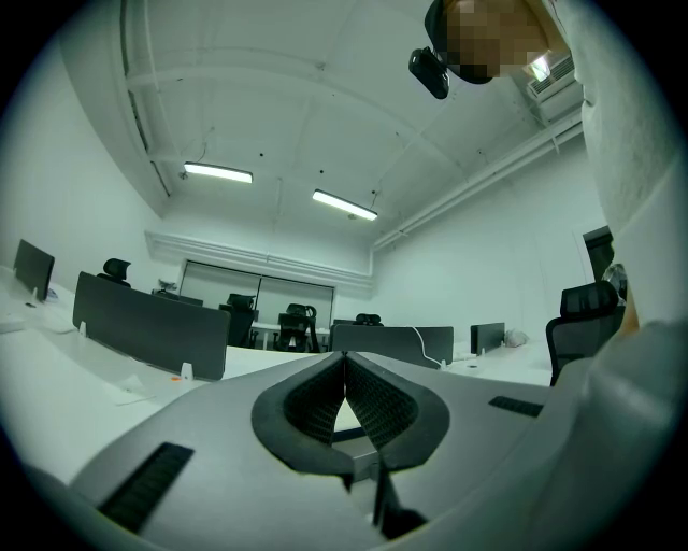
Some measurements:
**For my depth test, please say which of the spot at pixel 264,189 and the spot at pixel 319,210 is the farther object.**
spot at pixel 319,210

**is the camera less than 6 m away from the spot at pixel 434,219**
yes

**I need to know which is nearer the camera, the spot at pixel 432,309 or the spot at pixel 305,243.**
spot at pixel 432,309

